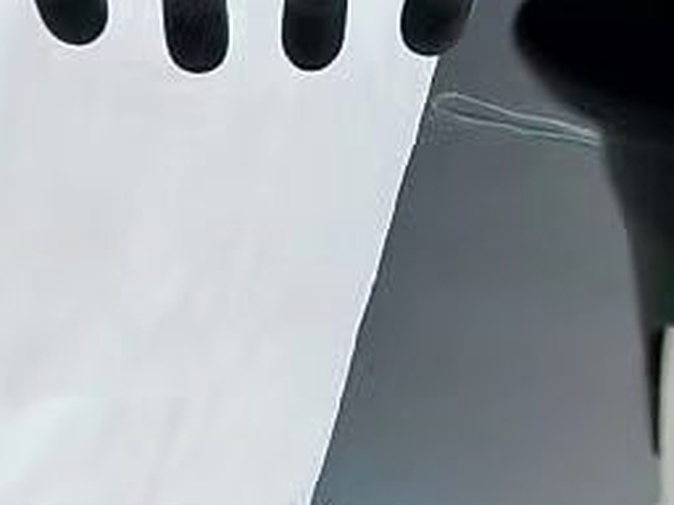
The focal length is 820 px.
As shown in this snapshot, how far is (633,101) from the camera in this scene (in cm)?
6.2

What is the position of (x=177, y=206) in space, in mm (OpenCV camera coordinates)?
(-65, -19, 330)

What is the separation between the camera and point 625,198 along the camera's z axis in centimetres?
7.2

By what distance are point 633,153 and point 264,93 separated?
1.081 feet

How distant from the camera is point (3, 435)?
0.824 feet

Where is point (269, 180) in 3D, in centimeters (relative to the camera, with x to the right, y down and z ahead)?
(-3.6, -3.9, 43.6)

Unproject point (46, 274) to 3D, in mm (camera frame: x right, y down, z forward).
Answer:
(-89, 7, 248)

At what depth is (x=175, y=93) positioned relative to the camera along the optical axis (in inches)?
11.59

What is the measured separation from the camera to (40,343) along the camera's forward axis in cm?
25.6

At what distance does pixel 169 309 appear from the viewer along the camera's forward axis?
1.164 ft

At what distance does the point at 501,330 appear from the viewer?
122.6 centimetres

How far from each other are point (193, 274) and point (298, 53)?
0.21m

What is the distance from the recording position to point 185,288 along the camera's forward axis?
365 millimetres

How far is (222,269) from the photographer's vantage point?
0.41 meters
